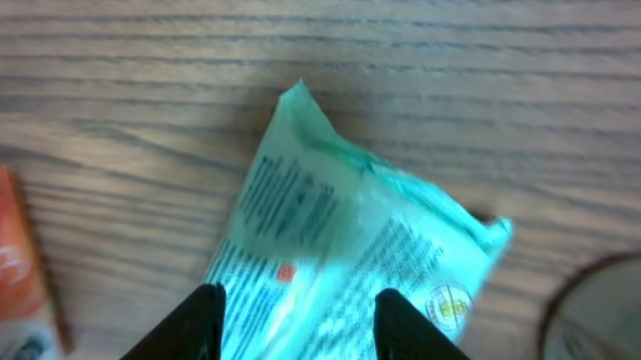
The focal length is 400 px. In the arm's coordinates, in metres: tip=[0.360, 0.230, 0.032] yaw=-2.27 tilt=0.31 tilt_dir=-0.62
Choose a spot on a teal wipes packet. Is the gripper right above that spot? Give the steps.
Teal wipes packet: at (364, 205)
Where the gripper would land: (304, 263)
Offset right in the image ≈ 0.017 m
Offset up in the image ≈ 0.018 m
Image right, in the arm's axes = (cos(yaw), sin(yaw)) = (cos(-2.27), sin(-2.27)) = (-0.644, -0.765)
Image up, in the arm's axes = (-sin(yaw), cos(yaw)) = (0.765, -0.644)
Move = offset right × image right + offset up × image up = 0.017 × (-0.644, -0.765) + 0.018 × (0.765, -0.644) = (0.003, -0.025) m
Target = tip + move = (0.360, 0.230) + (0.003, -0.025) = (0.363, 0.205) m
Length of the move = √(0.003² + (-0.025)²) = 0.025 m
Lined up (within 0.02 m)? 0.025 ≥ 0.02, so no
